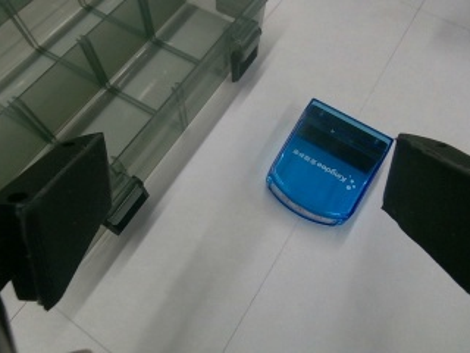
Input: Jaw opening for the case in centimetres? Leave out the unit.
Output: 4.7
